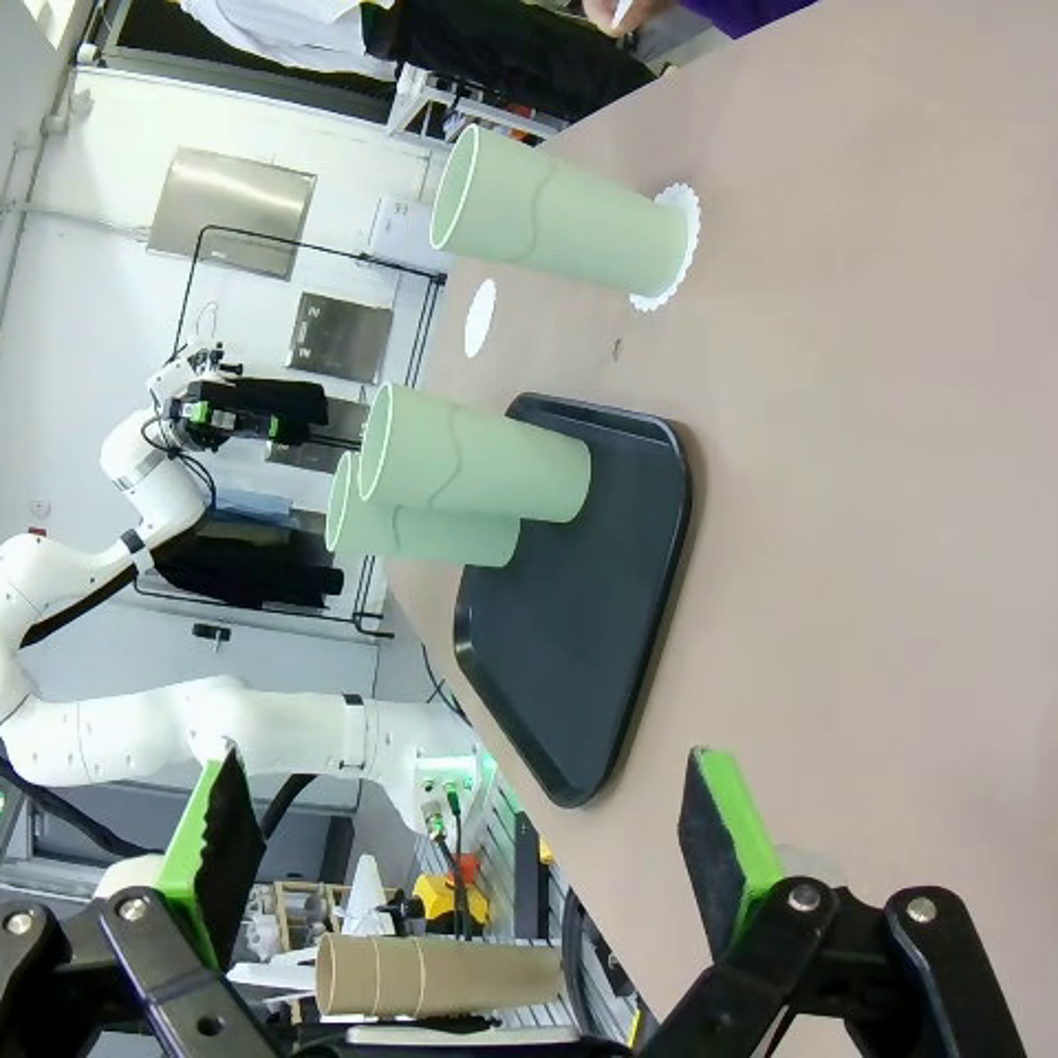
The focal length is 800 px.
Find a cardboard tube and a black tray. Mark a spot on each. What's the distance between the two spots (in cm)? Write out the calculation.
Cardboard tube: at (366, 975), depth: about 69.3 cm
Black tray: at (558, 629), depth: about 58.9 cm
Difference across the image: about 38.6 cm
Depth difference = 69.3 - 58.9 = 10.4 cm
Total distance = sqrt(difference across the image^2 + depth difference^2) = sqrt(38.6^2 + 10.4^2) = 40.0 cm
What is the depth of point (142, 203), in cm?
374.9
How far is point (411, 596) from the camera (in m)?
1.01
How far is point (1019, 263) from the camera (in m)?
0.24
